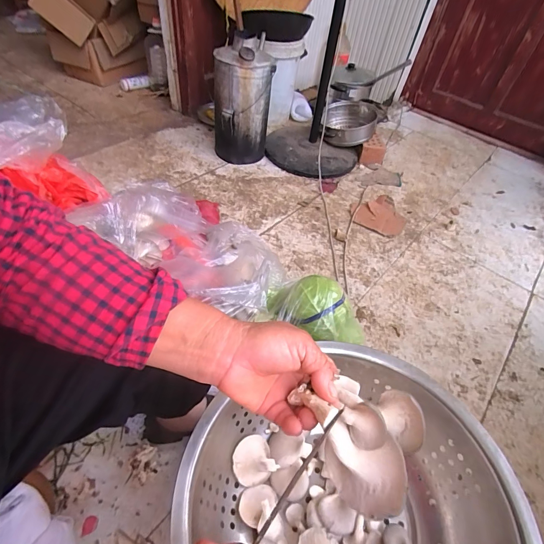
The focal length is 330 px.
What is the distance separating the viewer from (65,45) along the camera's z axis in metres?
1.471

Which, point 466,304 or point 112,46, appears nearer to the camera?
point 466,304

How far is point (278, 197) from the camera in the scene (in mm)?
1237

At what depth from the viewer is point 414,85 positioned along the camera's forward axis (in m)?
1.743

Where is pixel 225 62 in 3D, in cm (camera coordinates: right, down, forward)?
(-15.1, -67.8, 107.0)

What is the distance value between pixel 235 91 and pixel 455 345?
105.6cm

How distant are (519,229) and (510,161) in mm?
510

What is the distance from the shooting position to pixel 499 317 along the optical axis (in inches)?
37.95

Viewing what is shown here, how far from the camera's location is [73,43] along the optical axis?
4.736 feet

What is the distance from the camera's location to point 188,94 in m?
1.407

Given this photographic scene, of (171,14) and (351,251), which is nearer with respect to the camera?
(351,251)

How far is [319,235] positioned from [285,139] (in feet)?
1.844

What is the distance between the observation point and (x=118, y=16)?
143.7 centimetres

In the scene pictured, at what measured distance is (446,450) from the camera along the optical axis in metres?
0.426

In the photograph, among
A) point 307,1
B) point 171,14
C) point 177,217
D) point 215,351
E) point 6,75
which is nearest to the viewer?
point 215,351

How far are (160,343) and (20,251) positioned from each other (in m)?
0.130

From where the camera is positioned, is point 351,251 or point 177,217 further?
point 351,251

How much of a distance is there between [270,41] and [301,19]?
13.5 centimetres

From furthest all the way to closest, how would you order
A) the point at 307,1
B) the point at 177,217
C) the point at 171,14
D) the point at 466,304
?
1. the point at 307,1
2. the point at 171,14
3. the point at 466,304
4. the point at 177,217

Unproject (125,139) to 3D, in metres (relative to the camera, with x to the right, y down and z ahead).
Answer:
(-0.599, -0.541, 1.349)

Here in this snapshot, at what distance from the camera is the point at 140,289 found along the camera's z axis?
0.927 ft

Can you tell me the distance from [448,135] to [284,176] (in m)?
0.960

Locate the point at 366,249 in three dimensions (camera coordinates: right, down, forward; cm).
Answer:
(31.6, -7.5, 110.5)
